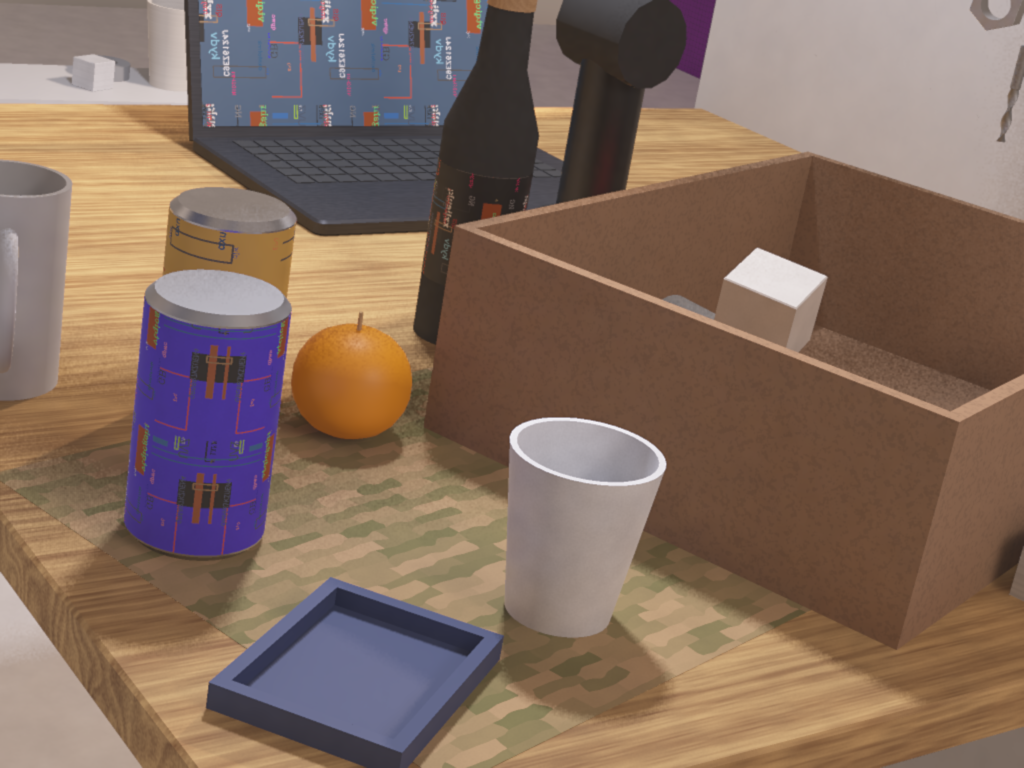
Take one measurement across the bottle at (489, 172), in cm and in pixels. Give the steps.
Physical span ≈ 5.9 cm
Edge pixels: (437, 165), (531, 179)
Span in pixels = sqrt((531 - 437)^2 + (179 - 165)^2) = 95 px
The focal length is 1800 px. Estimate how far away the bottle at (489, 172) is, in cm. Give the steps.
Distance from the camera = focal length * physical span / span in pixels = 1800 * 5.9 / 95 = 111.8 cm
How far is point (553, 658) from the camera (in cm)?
80.1
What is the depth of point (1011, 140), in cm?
160.5
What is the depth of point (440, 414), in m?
1.008
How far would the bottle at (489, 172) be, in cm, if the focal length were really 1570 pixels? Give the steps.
Distance from the camera = focal length * physical span / span in pixels = 1570 * 5.9 / 95 = 97.5 cm
